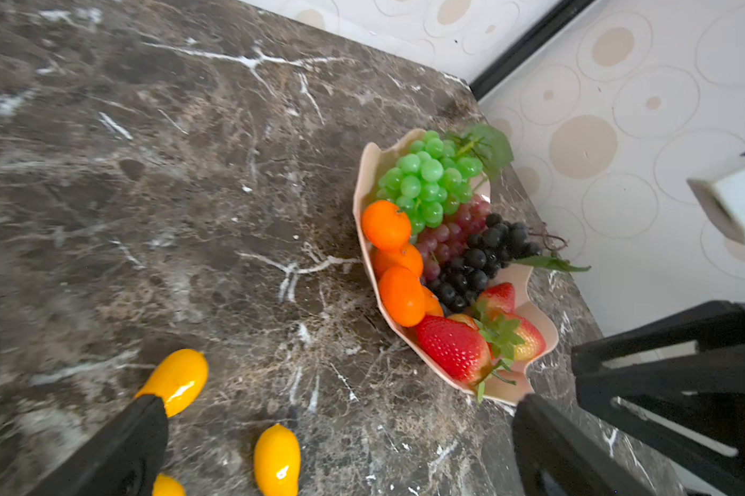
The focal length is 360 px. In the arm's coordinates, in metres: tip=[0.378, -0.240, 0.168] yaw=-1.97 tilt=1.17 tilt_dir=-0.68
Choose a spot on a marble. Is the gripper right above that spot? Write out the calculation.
Marble: pixel (100, 136)
Going straight down, the gripper lands at: (182, 457)
Error right in the picture ≈ -0.100 m
Error up in the picture ≈ 0.179 m
Picture right, in the arm's axes = (cos(yaw), sin(yaw)) = (cos(-1.97), sin(-1.97)) = (-0.389, -0.921)
Picture up, in the arm's axes = (-sin(yaw), cos(yaw)) = (0.921, -0.389)
Move = error right * picture right + error up * picture up = -0.100 * (-0.389, -0.921) + 0.179 * (0.921, -0.389) = (0.204, 0.022) m
Goal = tip + move = (0.378, -0.240) + (0.204, 0.022) = (0.582, -0.218) m
Distance to move = sqrt(0.204^2 + 0.022^2) = 0.205 m
Lined up (within 0.02 m)? 0.205 >= 0.02, so no
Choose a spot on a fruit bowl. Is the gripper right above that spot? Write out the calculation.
Fruit bowl: pixel (377, 158)
Going straight down, the gripper lands at: (182, 457)
Error right in the picture ≈ 0.109 m
Error up in the picture ≈ 0.220 m
Picture right, in the arm's axes = (cos(yaw), sin(yaw)) = (cos(-1.97), sin(-1.97)) = (-0.389, -0.921)
Picture up, in the arm's axes = (-sin(yaw), cos(yaw)) = (0.921, -0.389)
Move = error right * picture right + error up * picture up = 0.109 * (-0.389, -0.921) + 0.220 * (0.921, -0.389) = (0.160, -0.186) m
Goal = tip + move = (0.378, -0.240) + (0.160, -0.186) = (0.538, -0.426) m
Distance to move = sqrt(0.160^2 + (-0.186)^2) = 0.245 m
Lined up (within 0.02 m)? 0.245 >= 0.02, so no
